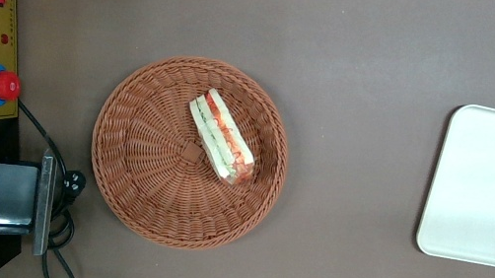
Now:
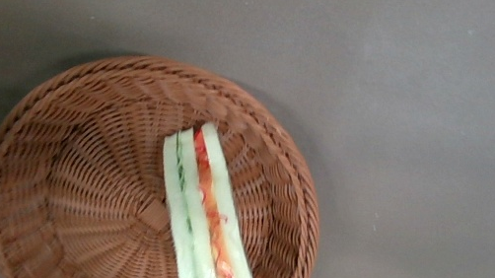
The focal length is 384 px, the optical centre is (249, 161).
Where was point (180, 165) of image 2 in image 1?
[201, 112]
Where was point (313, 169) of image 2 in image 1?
[277, 107]
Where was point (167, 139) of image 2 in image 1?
[191, 102]
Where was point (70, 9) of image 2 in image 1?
[124, 45]
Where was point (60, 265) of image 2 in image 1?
[139, 198]
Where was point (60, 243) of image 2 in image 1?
[136, 186]
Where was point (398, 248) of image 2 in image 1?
[341, 146]
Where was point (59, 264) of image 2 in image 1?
[139, 198]
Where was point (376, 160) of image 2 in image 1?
[312, 94]
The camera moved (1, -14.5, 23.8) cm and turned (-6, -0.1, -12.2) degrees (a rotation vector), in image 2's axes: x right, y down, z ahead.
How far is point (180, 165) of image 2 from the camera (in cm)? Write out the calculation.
Same point in image 1: (201, 112)
Lens distortion: small
Corrected for the turn = (201, 112) rotated by (6, 0.1, 12.2) degrees = (217, 61)
Disparity in y = 61 − 165 = -104 px
Pixels from centre = 61 − 161 = -100 px
Depth = (focal length × move down − pixels from centre × move ahead) ÷ disparity = (384 × (-14.5) − (-100) × 23.8) ÷ (-104) = (-5568 − (-2380)) ÷ (-104) = -3188 ÷ (-104) = 30.7 cm
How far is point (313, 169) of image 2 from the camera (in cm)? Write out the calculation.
Same point in image 1: (277, 107)
Lens distortion: small
Corrected for the turn = (277, 107) rotated by (6, 0.1, 12.2) degrees = (294, 73)
Disparity in y = 73 − 169 = -96 px
Pixels from centre = 73 − 161 = -88 px
Depth = (focal length × move down − pixels from centre × move ahead) ÷ disparity = (384 × (-14.5) − (-88) × 23.8) ÷ (-96) = (-5568 − (-2094.4)) ÷ (-96) = -3473.6 ÷ (-96) = 36.2 cm
